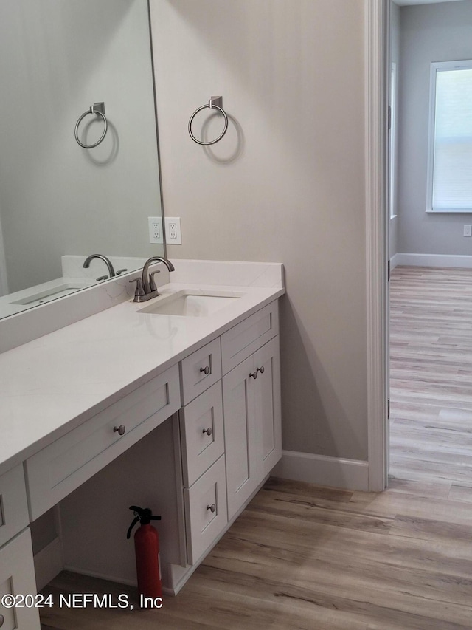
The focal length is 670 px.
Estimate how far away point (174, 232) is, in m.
2.904
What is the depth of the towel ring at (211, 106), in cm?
267.8
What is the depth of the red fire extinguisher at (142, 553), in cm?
205.7
